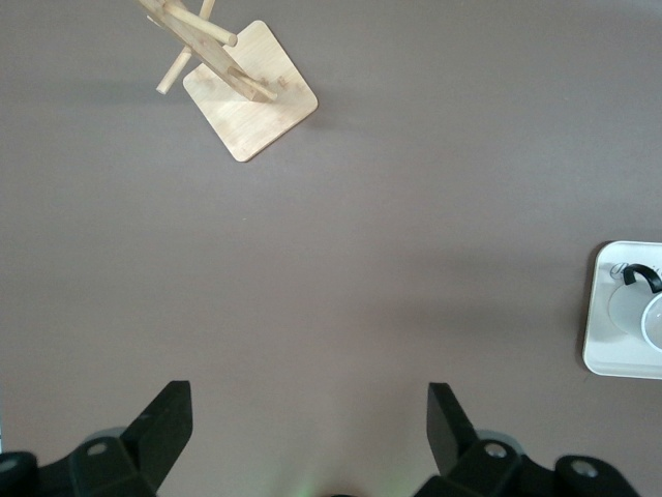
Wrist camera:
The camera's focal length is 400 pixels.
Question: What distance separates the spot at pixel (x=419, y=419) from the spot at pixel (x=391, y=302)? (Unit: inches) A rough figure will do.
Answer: About 8 inches apart.

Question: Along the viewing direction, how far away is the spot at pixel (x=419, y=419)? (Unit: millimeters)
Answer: 688 millimeters.

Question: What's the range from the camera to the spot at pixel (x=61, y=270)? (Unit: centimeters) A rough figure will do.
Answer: It's 69 centimeters away.

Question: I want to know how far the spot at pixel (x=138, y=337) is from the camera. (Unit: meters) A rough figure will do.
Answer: The spot at pixel (x=138, y=337) sits about 0.70 meters away.

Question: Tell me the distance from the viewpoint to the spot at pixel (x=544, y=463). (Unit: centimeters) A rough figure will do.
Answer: That's 68 centimeters.

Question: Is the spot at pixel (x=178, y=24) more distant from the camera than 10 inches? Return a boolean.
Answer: true

